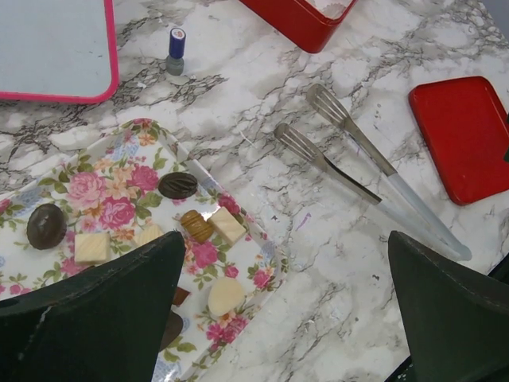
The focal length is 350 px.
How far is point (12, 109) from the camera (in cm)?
30.4
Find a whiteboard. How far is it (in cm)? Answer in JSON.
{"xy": [39, 55], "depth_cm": 27.2}
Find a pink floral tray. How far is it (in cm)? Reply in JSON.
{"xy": [100, 186], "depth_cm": 31.1}
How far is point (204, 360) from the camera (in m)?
0.299
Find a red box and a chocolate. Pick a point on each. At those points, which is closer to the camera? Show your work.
Red box: pixel (294, 17), depth ~ 41.4 cm
Chocolate: pixel (46, 226), depth ~ 26.9 cm
Depths: 26.9 < 41.4
Closer: chocolate
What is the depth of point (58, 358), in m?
0.072
